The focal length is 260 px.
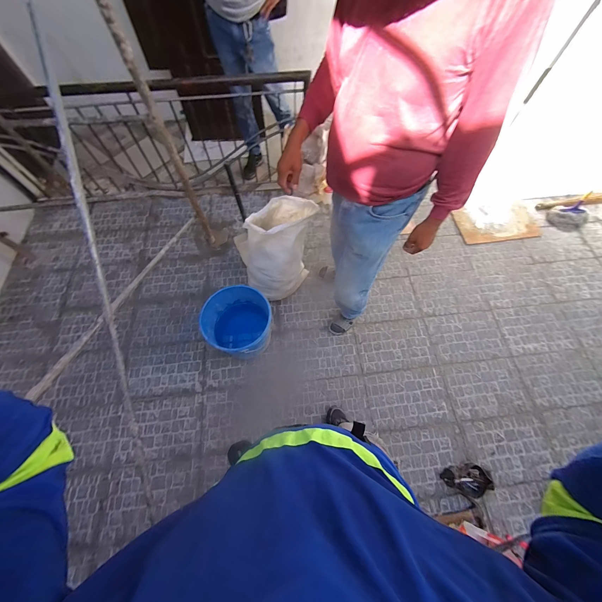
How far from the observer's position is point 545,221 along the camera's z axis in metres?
2.025

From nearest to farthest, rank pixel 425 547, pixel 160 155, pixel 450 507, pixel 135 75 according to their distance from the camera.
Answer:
pixel 425 547, pixel 135 75, pixel 450 507, pixel 160 155

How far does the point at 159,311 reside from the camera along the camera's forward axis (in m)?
1.685

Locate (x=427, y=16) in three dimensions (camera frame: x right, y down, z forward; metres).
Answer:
(0.219, -0.493, 0.447)

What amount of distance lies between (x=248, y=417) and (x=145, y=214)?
5.874ft

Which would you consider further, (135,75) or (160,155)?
(160,155)

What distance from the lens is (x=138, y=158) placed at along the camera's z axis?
6.648 feet

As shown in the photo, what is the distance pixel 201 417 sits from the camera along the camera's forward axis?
4.638 feet

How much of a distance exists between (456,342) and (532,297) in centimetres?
68.0

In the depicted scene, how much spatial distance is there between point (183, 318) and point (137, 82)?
1.175 m

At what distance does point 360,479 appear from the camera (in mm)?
276

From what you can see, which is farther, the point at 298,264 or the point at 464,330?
the point at 464,330

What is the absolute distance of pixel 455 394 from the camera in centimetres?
148.3

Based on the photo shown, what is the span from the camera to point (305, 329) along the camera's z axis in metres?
1.624

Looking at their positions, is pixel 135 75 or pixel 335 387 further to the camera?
pixel 335 387

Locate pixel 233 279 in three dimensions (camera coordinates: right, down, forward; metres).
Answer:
(-0.467, -0.148, 1.794)

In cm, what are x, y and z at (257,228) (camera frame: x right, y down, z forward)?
(-19.5, -32.3, 114.5)

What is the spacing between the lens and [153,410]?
1.431 metres

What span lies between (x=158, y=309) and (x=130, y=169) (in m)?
1.308

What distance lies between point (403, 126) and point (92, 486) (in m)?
1.949

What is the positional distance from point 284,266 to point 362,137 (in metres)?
0.796

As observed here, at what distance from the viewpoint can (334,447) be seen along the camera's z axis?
0.352 metres

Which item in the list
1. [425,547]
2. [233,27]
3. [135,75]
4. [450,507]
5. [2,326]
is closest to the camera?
[425,547]
